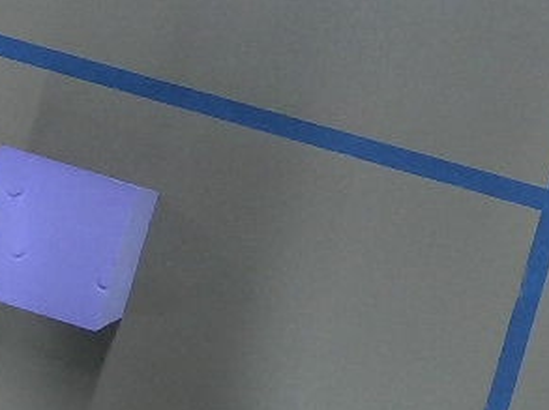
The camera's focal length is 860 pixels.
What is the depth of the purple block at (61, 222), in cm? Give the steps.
Physical size ~ 6.0 cm
Edge pixels: (34, 311), (78, 168)
Size in pixels = sqrt((78 - 34)**2 + (311 - 168)**2) = 150 px
Depth = focal length * physical size / size in pixels = 860 * 6.0 / 150 = 34.4 cm
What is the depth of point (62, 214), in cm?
34.6
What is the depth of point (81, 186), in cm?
34.7
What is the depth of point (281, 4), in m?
0.407
